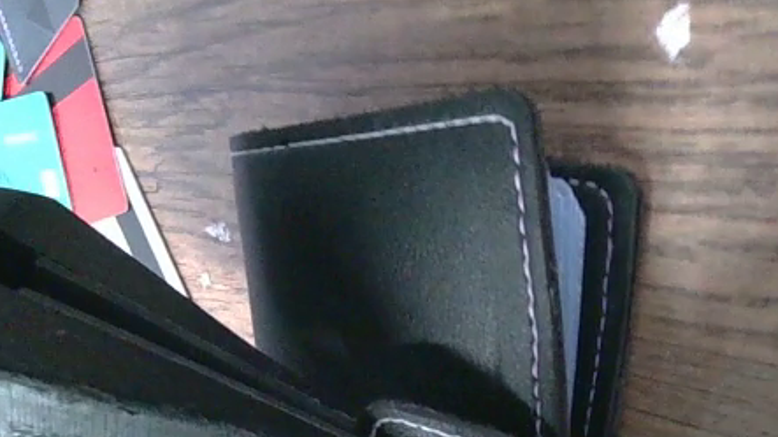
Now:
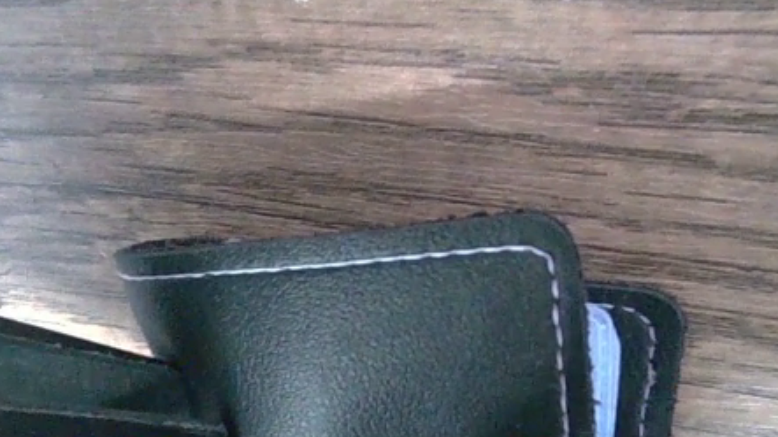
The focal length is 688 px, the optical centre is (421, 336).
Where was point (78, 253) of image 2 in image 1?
[197, 141]
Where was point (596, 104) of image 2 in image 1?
out of view
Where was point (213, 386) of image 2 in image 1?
moved
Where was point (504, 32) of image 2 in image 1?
out of view
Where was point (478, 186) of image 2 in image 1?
[419, 44]
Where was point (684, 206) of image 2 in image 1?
[557, 34]
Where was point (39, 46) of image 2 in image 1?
out of view
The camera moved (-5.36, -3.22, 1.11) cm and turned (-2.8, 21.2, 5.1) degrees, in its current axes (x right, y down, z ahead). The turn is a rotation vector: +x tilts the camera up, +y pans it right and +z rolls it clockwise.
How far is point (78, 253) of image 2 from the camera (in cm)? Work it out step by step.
Match in image 1: (197, 141)
Lens distortion: small
With the camera's turn undone = (197, 141) rotated by (2.8, -21.2, -5.1) degrees = (-173, 92)
Disparity in x = -173 - 78 = -251 px
Pixels from centre = -173 - 421 = -594 px
Depth = (focal length · move right - pixels from centre · move ahead) / disparity = (688 · (-5.36) - (-594) · 1.11) / (-251) = (-3687.68 - (-659.34)) / (-251) = -3028.34 / (-251) = 12.1 cm
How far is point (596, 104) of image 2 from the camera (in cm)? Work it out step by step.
Match in image 1: out of view, so can't triangulate
Estimated depth ≈ 8.4 cm
